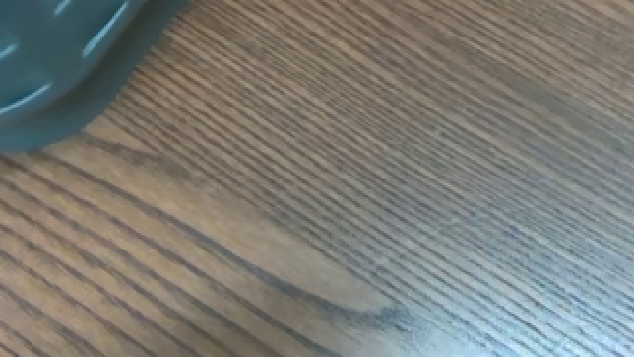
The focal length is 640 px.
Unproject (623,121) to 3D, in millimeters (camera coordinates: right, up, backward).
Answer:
(103, 19, -211)

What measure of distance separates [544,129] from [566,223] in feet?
0.108

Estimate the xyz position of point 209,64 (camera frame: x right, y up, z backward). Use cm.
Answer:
(-3.7, 3.9, -22.3)

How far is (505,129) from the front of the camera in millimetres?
211

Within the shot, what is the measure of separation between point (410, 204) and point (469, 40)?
0.064 meters

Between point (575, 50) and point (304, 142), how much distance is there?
101mm

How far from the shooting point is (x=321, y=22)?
0.227m

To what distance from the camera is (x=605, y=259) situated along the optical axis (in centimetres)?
19.6

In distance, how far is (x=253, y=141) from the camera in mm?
212

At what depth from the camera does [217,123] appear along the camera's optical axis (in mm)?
215

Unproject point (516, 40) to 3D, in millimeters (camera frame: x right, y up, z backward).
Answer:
(70, 48, -222)

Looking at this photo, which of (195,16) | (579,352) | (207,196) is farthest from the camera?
(195,16)

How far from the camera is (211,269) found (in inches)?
7.82

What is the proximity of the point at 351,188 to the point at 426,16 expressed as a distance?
2.74 inches

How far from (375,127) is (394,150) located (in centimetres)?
1.1

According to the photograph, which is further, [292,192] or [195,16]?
[195,16]

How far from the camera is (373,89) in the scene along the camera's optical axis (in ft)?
0.713

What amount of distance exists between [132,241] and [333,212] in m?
0.064

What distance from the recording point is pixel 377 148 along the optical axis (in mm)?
210

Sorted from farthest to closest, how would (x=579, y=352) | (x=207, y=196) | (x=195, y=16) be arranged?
(x=195, y=16)
(x=207, y=196)
(x=579, y=352)

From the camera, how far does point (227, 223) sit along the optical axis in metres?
0.203

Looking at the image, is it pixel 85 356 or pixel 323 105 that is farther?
pixel 323 105
